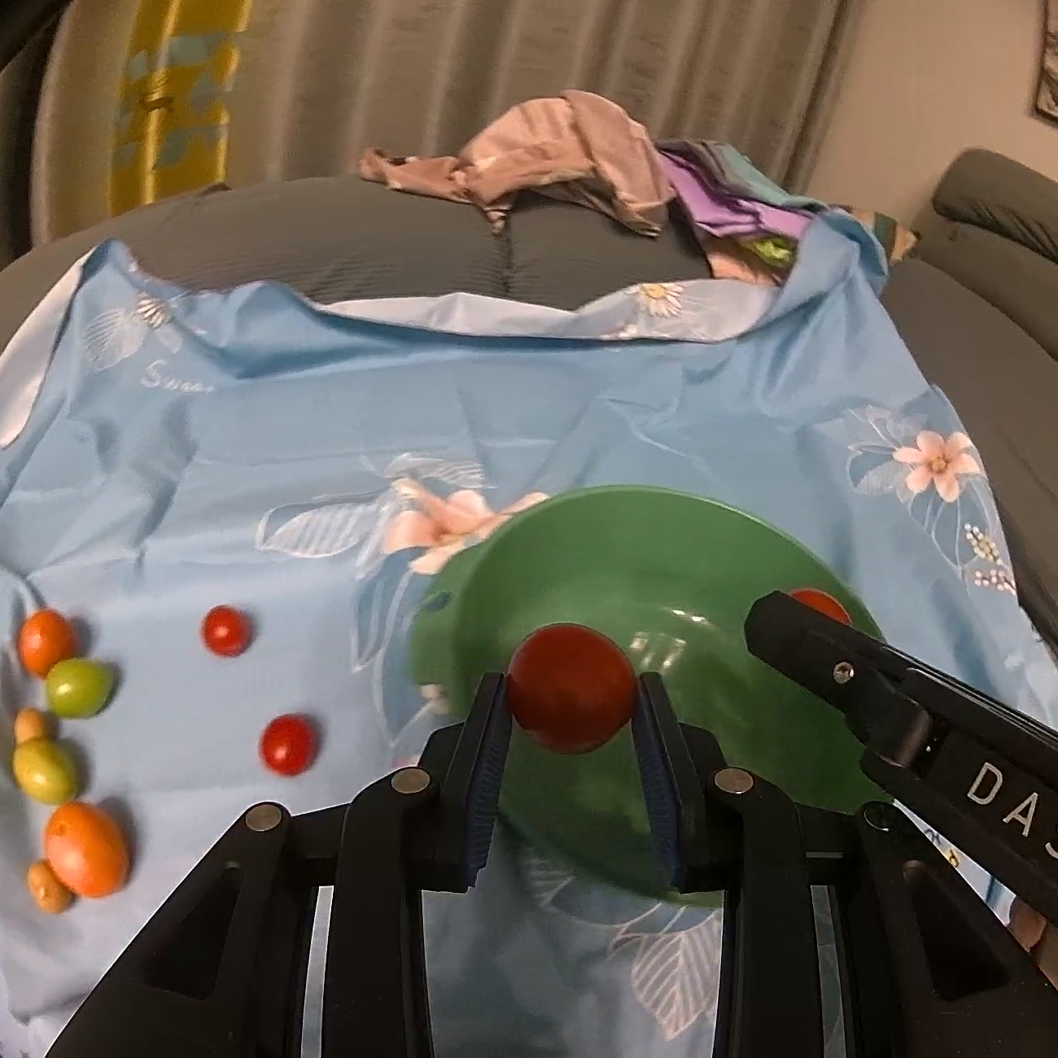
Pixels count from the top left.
**Question:** How wide does the hand have to open to take the red tomato? Answer in mm. Tell me briefly.
**Answer:** About 30 millimetres across.

**Question:** What depth would a depth sensor at the camera report for the red tomato? Answer in mm. Tell me briefly.
**Answer:** 108 millimetres.

**Question:** Please give distance of the blue floral cloth @ (417,421) from the green bowl @ (661,561). Answer in mm. Answer in a sentence.
**Answer:** The distance is about 240 millimetres.

